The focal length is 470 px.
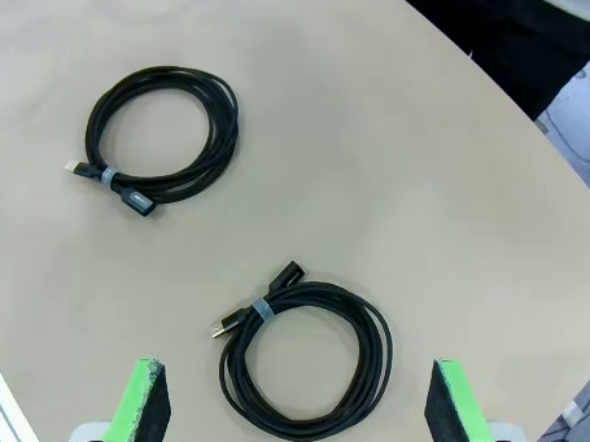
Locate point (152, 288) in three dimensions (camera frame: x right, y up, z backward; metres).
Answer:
(-0.127, -0.059, -0.404)

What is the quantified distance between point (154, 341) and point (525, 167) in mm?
408

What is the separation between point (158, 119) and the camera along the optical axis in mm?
461

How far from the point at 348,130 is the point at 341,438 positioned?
0.290 meters

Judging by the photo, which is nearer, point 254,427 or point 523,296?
point 254,427

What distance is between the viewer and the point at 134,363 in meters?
0.381

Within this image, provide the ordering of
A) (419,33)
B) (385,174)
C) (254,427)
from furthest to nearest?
(419,33), (385,174), (254,427)

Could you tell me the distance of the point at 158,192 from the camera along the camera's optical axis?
428 mm

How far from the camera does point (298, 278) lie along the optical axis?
405mm

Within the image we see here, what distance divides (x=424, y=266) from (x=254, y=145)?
19.8 cm

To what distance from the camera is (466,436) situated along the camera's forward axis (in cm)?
10.0

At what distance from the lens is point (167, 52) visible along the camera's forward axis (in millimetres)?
492

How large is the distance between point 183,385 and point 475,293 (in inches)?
10.84

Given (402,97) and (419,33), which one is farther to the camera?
(419,33)

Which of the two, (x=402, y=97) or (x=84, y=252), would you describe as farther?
(x=402, y=97)

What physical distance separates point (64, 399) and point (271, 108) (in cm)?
34.5

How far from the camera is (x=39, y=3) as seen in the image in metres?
0.525

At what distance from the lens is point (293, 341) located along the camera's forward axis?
39.3 centimetres

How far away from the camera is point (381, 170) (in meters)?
0.449

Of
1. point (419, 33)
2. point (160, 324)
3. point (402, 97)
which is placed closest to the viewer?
point (160, 324)

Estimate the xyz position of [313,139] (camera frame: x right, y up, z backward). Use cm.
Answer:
(1.8, 8.0, -45.8)

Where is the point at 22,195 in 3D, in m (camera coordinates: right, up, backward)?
(-0.281, 0.031, -0.431)

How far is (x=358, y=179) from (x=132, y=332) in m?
0.251
